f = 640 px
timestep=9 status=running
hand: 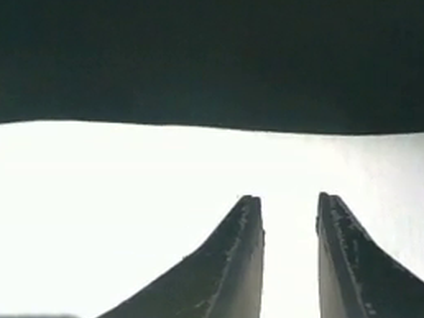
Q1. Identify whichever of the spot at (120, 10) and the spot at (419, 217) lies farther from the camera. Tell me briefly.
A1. The spot at (120, 10) lies farther out.

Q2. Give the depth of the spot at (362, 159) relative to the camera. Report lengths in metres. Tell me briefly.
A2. Looks like 0.229 meters.

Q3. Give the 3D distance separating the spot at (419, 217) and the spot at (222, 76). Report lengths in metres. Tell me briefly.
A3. My estimate is 0.094 meters.

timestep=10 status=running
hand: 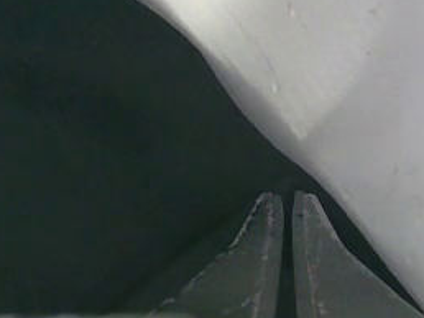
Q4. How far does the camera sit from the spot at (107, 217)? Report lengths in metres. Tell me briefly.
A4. Roughly 0.194 meters.

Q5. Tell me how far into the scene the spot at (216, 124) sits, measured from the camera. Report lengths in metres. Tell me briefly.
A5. I'd say 0.165 meters.

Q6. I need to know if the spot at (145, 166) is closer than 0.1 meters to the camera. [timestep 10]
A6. no

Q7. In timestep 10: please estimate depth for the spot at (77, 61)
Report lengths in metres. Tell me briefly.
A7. The depth is 0.177 meters.

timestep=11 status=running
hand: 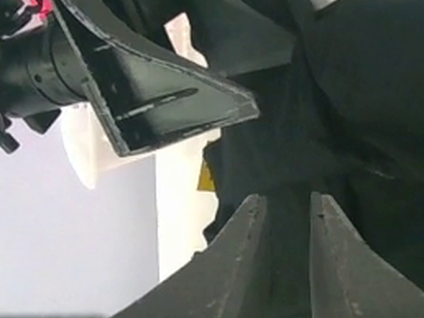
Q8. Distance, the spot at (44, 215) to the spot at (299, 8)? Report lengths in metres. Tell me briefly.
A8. Best guess: 0.577 meters.

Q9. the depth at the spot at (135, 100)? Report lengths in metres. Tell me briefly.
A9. It's roughly 0.360 meters from the lens.

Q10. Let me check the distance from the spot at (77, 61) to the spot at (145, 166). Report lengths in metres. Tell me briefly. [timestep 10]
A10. Roughly 0.034 meters.

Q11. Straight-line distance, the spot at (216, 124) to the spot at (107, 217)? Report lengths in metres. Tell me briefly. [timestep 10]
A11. Estimated: 0.049 meters.

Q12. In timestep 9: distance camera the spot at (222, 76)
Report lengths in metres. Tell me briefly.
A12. 0.255 meters from the camera.

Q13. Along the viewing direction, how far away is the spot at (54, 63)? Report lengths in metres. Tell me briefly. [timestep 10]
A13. Somewhere near 0.180 meters.

